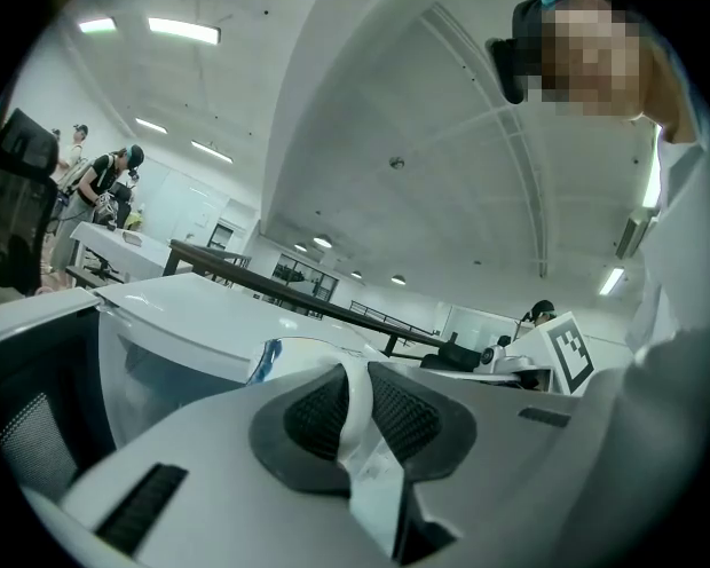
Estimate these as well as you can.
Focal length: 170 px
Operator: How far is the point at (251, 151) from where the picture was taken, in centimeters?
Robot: 283.0 centimeters
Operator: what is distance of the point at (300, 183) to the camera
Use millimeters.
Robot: 3296 millimeters
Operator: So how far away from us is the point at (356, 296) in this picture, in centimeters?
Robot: 676.3 centimeters
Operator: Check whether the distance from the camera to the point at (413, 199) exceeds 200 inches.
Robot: no
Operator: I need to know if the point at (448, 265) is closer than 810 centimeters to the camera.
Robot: yes
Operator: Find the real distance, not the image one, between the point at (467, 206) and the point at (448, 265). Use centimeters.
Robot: 226.9 centimeters
